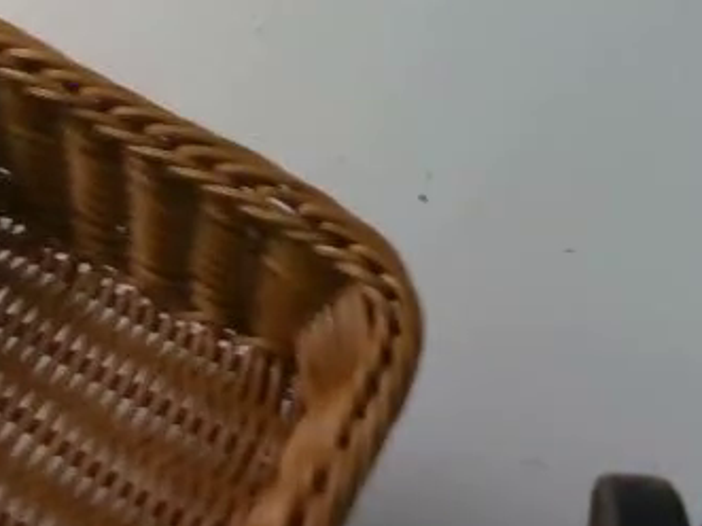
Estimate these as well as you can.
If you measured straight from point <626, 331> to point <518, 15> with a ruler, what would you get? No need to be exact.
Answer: 15 centimetres.
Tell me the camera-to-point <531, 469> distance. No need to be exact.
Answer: 47 centimetres.
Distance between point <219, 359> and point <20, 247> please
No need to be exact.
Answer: 8 centimetres.
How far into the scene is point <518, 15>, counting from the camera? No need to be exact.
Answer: 56 centimetres.
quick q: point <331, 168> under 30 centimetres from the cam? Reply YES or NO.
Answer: NO.
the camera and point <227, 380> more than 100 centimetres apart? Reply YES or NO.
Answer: NO.
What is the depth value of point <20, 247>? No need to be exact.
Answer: 47 centimetres.
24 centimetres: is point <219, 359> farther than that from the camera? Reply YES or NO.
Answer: YES.
